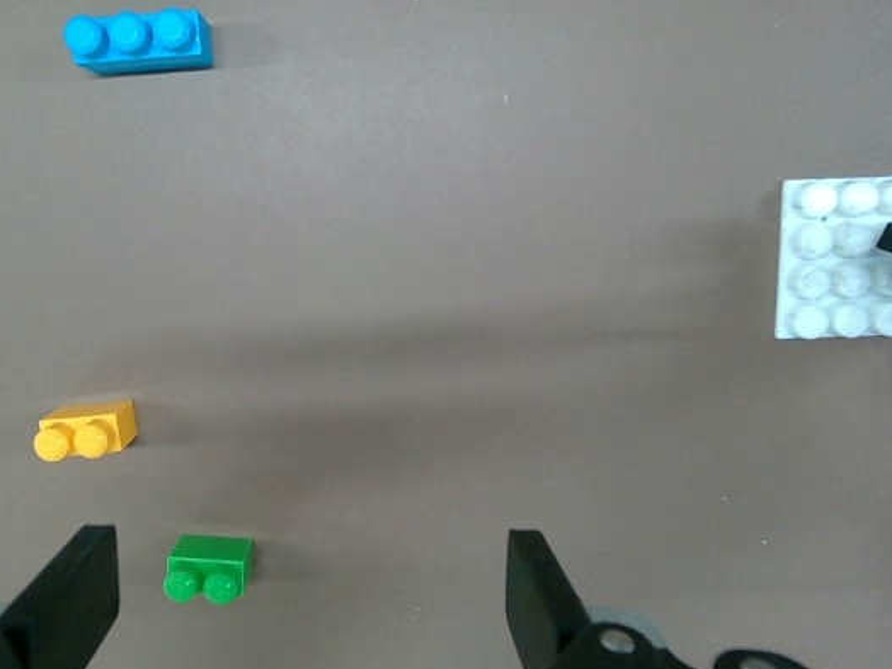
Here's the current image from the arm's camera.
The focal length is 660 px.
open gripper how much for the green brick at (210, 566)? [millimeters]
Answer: 65 millimeters
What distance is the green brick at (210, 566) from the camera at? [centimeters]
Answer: 52.7 centimeters
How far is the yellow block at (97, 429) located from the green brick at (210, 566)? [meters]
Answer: 0.142 meters
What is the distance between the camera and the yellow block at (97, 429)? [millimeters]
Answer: 500 millimeters
